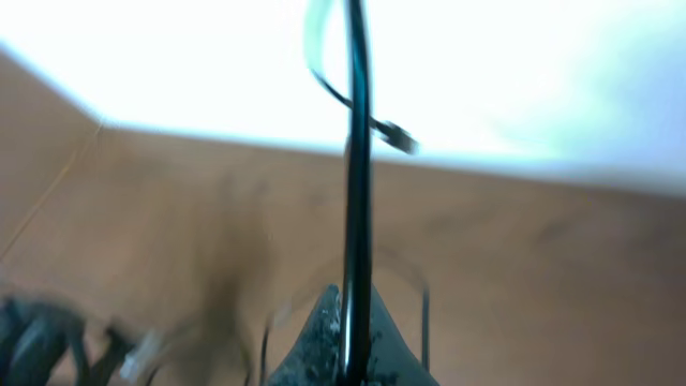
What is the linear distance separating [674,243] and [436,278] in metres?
0.241

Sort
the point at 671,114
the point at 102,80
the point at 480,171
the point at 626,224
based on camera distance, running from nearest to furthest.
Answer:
1. the point at 671,114
2. the point at 626,224
3. the point at 480,171
4. the point at 102,80

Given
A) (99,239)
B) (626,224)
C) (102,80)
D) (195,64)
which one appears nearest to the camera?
(626,224)

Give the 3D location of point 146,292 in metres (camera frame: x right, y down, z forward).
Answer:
(-0.328, 0.170, 0.585)

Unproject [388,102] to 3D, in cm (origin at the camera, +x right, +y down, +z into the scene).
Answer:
(6.2, -11.3, 44.2)

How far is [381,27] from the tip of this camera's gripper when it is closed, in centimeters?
31.8

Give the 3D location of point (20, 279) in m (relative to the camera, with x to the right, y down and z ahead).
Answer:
(-0.675, 0.186, 0.729)

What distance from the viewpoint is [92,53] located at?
639 mm

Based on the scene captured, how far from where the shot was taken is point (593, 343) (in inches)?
13.44

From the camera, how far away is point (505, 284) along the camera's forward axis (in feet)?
1.288

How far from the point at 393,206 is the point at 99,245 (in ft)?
1.955

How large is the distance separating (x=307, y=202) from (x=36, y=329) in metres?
0.340

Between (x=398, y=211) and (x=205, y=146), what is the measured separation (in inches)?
16.94

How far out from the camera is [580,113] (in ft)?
1.145

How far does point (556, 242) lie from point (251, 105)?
49.0 cm

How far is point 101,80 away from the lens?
2.439 ft

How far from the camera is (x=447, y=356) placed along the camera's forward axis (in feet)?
1.255

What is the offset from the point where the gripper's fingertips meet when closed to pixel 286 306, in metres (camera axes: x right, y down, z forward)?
(-0.073, 0.123, 0.384)

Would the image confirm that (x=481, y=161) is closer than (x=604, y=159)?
No

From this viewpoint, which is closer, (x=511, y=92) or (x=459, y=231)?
(x=511, y=92)

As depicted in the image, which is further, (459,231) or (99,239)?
(99,239)

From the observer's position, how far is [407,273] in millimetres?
438

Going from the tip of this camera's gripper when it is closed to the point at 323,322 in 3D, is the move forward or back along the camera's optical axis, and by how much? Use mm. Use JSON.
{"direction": "back", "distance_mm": 19}

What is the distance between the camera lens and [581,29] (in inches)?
10.78

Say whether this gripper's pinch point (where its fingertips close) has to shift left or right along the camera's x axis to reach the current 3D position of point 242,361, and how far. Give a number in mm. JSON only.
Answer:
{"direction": "left", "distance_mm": 131}

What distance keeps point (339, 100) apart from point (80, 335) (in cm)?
39.0

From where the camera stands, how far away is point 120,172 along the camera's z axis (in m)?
0.770
